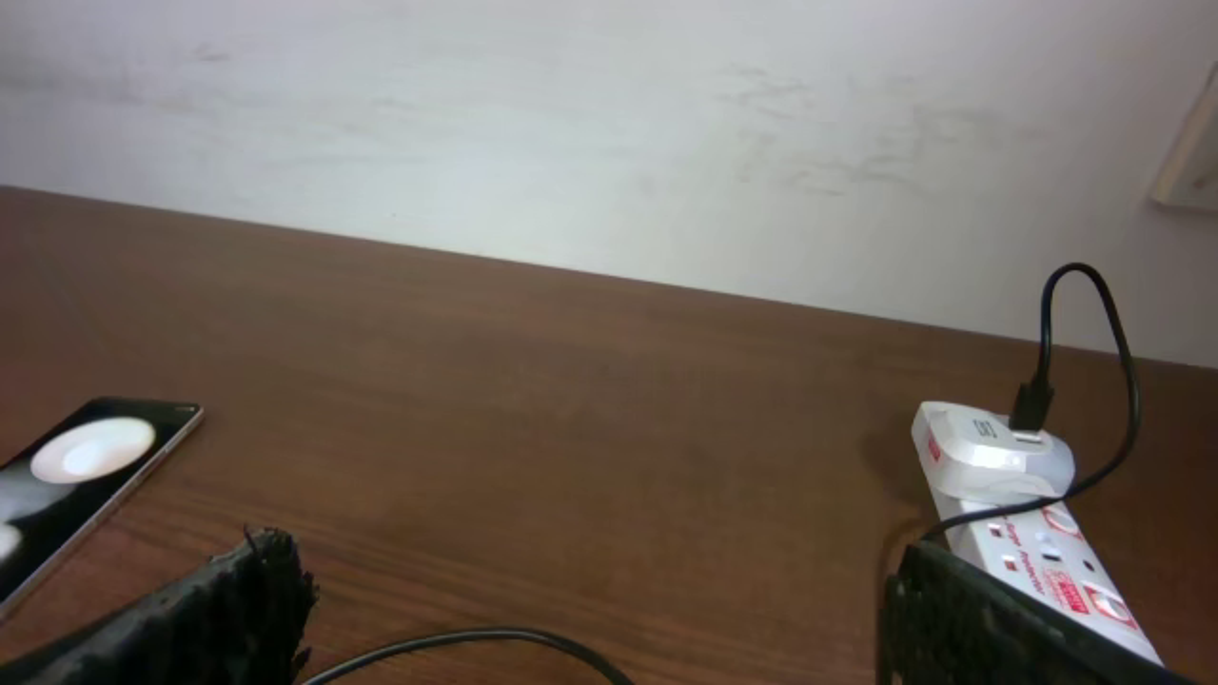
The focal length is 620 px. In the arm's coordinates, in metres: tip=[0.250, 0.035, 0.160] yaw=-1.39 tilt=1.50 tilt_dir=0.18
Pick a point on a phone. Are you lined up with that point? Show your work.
Phone: pixel (82, 467)
Going straight down, the gripper lands: below the picture
Error right in the picture: about -0.276 m
Error up in the picture: about 0.193 m
Picture right, in the arm's axes = (cos(yaw), sin(yaw)) = (cos(-1.39), sin(-1.39)) = (0.180, -0.984)
Picture up, in the arm's axes = (-sin(yaw), cos(yaw)) = (0.984, 0.180)
Move = error right * picture right + error up * picture up = -0.276 * (0.180, -0.984) + 0.193 * (0.984, 0.180) = (0.140, 0.306) m
Goal = tip + move = (0.250, 0.035) + (0.140, 0.306) = (0.390, 0.341) m
Length of the move = sqrt(0.140^2 + 0.306^2) = 0.337 m
Lined up (within 0.02 m)? 0.337 >= 0.02, so no
